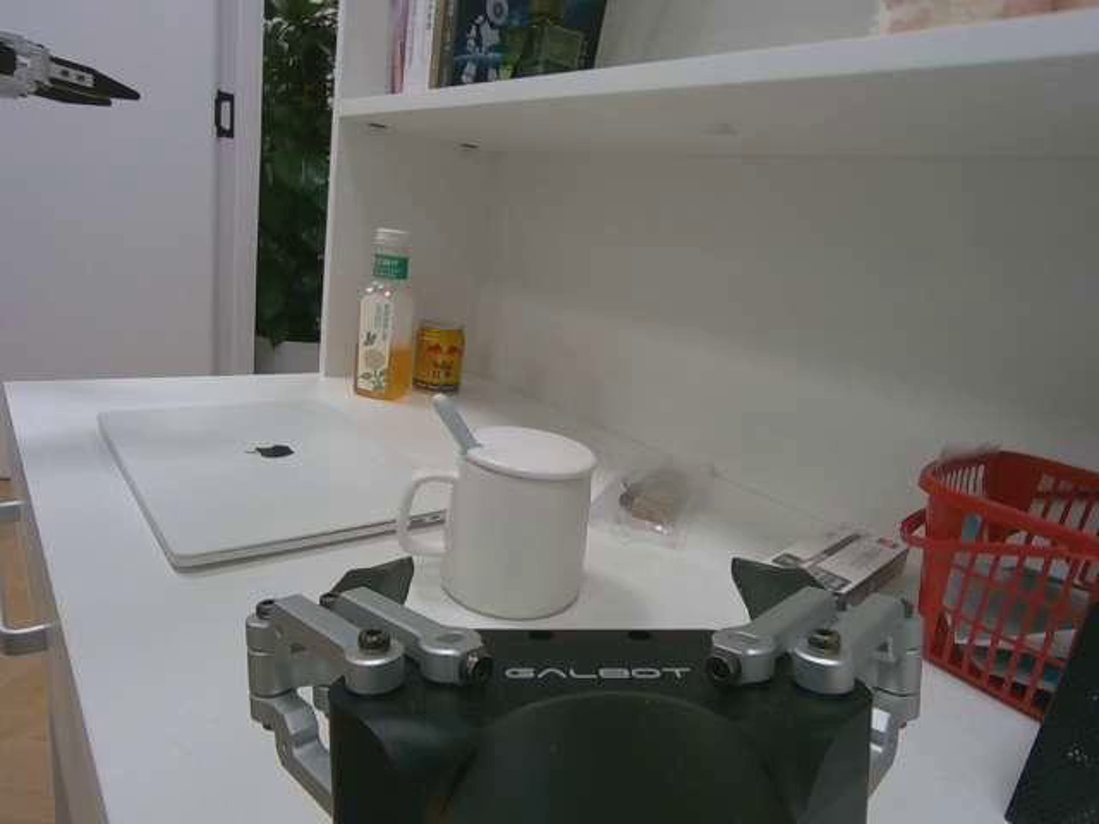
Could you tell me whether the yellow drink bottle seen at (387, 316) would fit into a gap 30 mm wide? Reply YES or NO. NO
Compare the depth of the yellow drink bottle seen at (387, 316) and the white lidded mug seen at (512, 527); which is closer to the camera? The white lidded mug sits closer.
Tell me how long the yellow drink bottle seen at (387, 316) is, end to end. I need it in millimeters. It's 203 mm long.
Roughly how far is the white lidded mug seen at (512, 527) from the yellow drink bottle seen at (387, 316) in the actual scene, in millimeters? Roughly 477 mm in a straight line.
